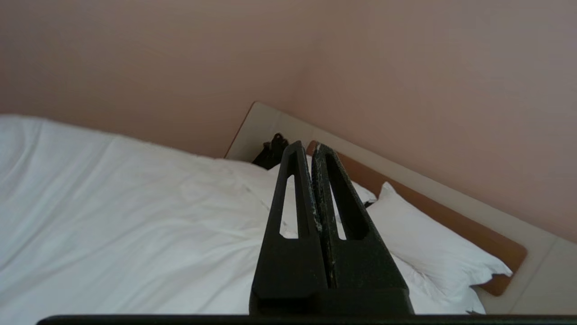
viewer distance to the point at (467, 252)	1.5 metres
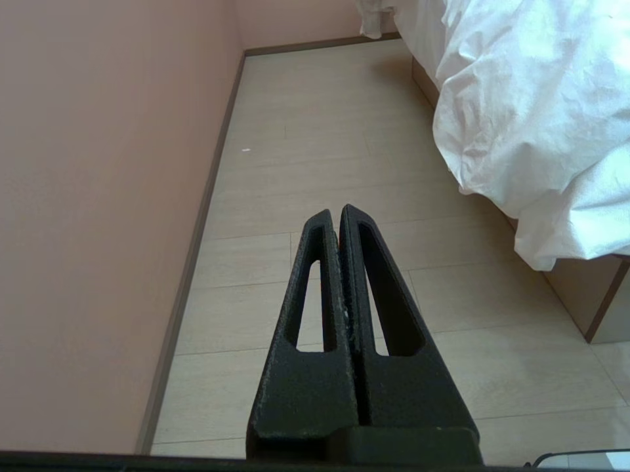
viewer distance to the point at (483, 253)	1.1 metres
